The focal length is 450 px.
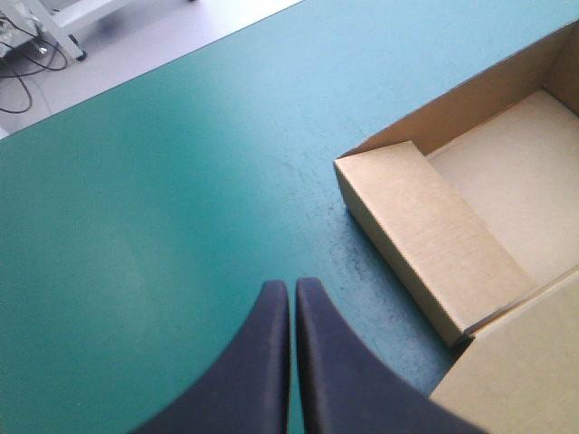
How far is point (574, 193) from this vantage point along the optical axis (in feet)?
1.492

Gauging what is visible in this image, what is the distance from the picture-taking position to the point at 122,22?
7.182 feet

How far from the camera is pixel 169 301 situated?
50.3 centimetres

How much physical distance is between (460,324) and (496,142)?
244 mm

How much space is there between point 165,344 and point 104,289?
0.345 ft

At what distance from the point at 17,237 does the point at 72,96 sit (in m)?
1.640

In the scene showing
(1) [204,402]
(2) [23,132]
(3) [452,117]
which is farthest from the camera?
(2) [23,132]

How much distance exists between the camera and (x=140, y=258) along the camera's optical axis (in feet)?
1.755

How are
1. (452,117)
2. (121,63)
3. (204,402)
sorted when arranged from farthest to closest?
(121,63)
(452,117)
(204,402)

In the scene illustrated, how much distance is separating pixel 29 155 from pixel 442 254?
576 millimetres

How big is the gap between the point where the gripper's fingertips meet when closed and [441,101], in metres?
0.346

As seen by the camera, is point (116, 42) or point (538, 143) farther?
point (116, 42)

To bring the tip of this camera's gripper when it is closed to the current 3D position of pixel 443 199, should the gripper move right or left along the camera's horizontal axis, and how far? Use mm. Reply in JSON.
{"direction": "right", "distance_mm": 137}

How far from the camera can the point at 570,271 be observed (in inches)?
16.49

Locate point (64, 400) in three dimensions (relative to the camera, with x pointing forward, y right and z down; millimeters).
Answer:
(478, -234, 218)

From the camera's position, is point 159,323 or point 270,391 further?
point 159,323

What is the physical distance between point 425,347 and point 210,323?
0.221 metres

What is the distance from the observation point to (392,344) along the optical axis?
0.437 m

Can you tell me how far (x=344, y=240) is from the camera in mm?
494

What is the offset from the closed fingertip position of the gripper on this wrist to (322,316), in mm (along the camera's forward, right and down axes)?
(-26, 6, -6)

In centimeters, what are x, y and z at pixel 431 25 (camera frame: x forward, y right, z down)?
(60.2, 19.3, -22.6)

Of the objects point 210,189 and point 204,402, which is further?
point 210,189

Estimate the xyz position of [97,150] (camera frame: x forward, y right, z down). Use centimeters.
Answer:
(62.3, -26.1, -6.1)

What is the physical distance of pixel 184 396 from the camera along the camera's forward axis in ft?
0.220

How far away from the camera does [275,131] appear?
0.578 meters

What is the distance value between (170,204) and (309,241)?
185mm

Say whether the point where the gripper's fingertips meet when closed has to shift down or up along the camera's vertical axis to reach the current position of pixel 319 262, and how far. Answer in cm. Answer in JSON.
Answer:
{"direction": "down", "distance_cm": 4.3}
